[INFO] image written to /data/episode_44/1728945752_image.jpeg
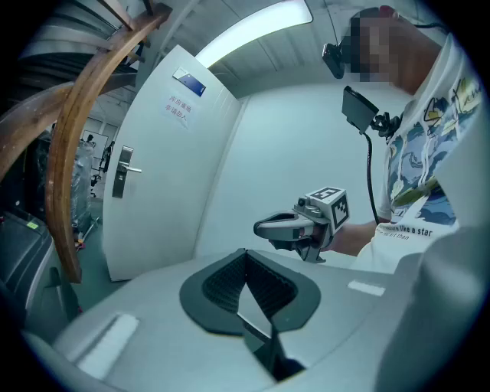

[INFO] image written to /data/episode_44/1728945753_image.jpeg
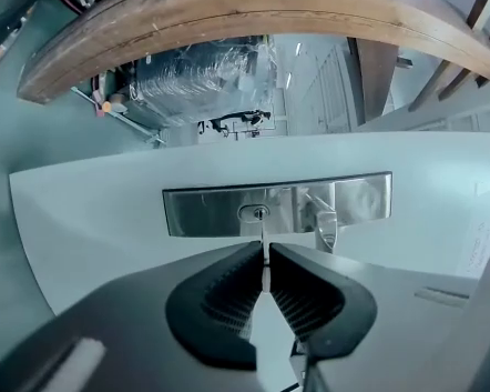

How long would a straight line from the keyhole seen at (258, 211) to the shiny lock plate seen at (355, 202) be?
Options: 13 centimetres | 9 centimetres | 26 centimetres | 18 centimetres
13 centimetres
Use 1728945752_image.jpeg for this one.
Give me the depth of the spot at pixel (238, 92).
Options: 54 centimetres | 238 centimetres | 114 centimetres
114 centimetres
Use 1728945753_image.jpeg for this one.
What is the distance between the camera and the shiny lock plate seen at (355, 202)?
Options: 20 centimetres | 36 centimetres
20 centimetres
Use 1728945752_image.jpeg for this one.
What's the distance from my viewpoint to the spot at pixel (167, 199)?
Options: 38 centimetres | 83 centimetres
83 centimetres
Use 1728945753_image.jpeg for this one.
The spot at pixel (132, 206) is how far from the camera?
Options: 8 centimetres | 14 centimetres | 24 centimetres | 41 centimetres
24 centimetres
